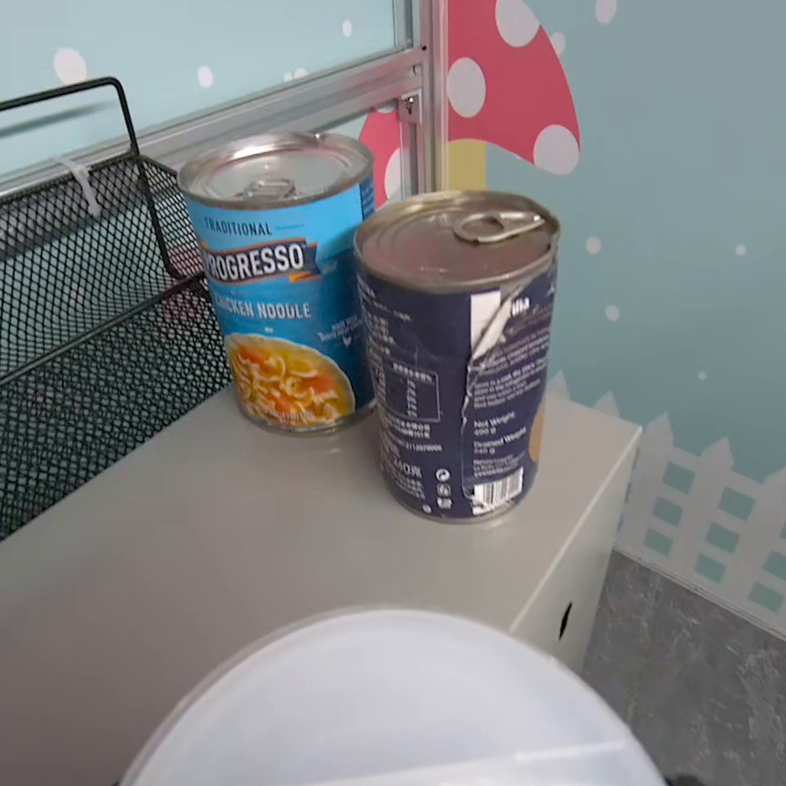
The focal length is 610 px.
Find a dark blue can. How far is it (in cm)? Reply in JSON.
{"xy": [455, 256], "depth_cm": 21.2}
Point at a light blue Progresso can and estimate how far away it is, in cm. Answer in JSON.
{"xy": [278, 196], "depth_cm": 25.2}
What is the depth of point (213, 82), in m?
0.469
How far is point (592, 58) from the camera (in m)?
0.503
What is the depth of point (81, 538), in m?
0.272
